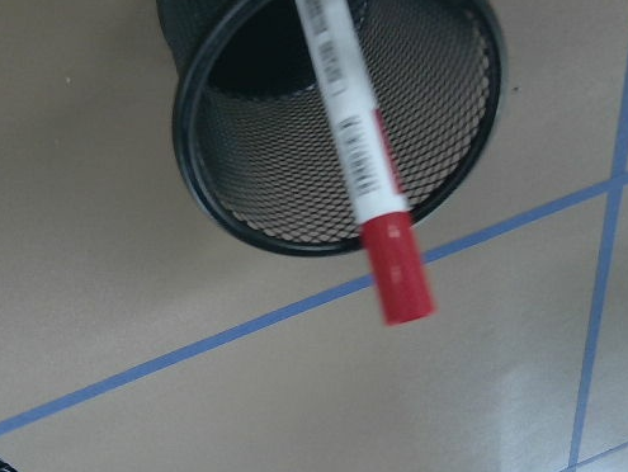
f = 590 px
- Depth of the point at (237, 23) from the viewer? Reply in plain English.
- The point at (237, 23) lies at roughly 135 mm from the camera.
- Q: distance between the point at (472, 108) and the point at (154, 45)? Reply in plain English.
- The straight-line distance between the point at (472, 108) and the point at (154, 45) is 132 mm.
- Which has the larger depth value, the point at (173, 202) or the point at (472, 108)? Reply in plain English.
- Between the point at (472, 108) and the point at (173, 202), the one that lies farther from the camera is the point at (173, 202).
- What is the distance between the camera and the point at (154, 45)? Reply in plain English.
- The point at (154, 45) appears at a camera distance of 238 mm.
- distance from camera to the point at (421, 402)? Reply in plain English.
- The point at (421, 402) appears at a camera distance of 471 mm.
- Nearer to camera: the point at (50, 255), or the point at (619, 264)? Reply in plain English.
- Of the point at (619, 264) and the point at (50, 255), the one nearer the lens is the point at (50, 255).
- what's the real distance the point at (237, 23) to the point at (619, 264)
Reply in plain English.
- The straight-line distance between the point at (237, 23) and the point at (619, 264) is 381 mm.
